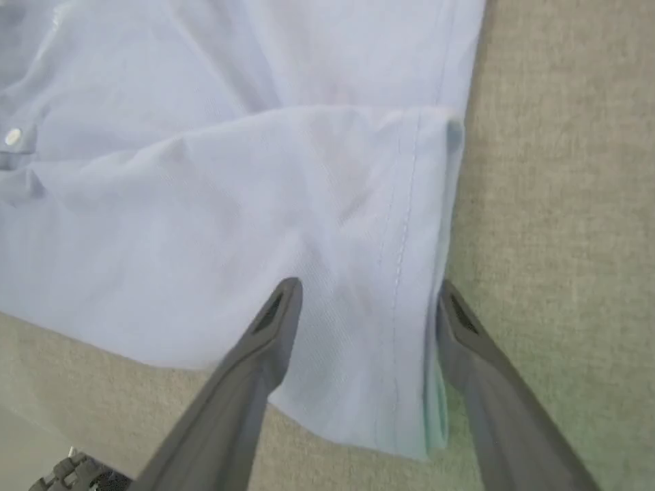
Prompt: Depth of the hem from the viewer in cm? Answer in a sentence.
Response: The depth is 10.3 centimeters.

Prompt: Which of the two, point 200,423 or point 177,56, is further from the camera? Answer in a sentence.
Response: That's point 177,56.

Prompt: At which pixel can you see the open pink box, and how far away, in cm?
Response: I'd need a view that shows the open pink box, and this one doesn't.

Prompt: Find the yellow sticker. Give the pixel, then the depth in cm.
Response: I can't see the yellow sticker here.

